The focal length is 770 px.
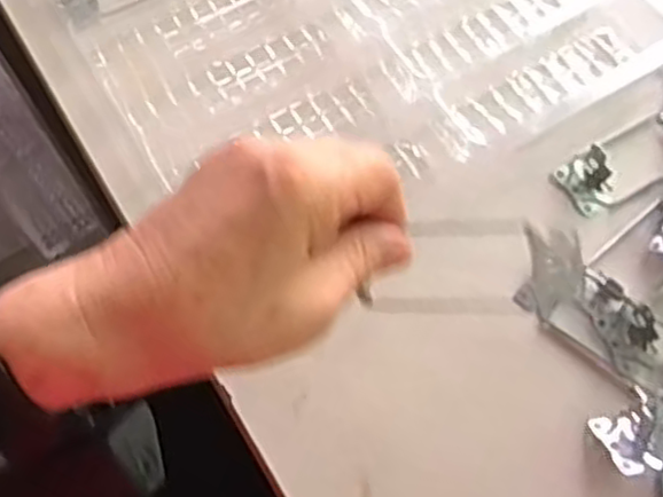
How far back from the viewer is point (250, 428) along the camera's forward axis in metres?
0.414

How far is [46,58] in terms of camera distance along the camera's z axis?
1.530ft

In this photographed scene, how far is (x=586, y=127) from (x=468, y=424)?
0.208 meters

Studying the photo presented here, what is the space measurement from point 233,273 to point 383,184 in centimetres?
7.3

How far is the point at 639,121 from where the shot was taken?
0.511m

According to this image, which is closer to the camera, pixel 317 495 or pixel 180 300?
pixel 180 300

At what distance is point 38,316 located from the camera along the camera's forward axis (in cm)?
25.5

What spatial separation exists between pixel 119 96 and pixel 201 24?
0.253 ft

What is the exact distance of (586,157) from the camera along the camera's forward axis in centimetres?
49.0

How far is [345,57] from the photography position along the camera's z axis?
0.500 m

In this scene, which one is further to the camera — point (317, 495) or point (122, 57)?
point (122, 57)

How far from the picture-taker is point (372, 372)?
16.87 inches

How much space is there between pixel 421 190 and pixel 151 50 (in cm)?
19.3

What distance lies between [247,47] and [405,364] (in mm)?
223

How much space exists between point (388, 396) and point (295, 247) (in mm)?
181

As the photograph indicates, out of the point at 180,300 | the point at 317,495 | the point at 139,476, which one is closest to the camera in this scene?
the point at 180,300

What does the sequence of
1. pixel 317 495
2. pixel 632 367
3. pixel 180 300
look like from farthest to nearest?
pixel 632 367
pixel 317 495
pixel 180 300

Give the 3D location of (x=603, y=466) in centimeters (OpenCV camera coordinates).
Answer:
(13.3, 10.7, 43.2)

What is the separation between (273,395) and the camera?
16.53 inches

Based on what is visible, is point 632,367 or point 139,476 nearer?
point 139,476

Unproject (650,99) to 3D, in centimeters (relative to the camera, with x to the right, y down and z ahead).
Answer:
(19.9, -9.8, 52.2)

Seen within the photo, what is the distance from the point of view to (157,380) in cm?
26.8

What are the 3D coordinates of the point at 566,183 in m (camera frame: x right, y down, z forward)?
(0.137, -0.042, 0.490)
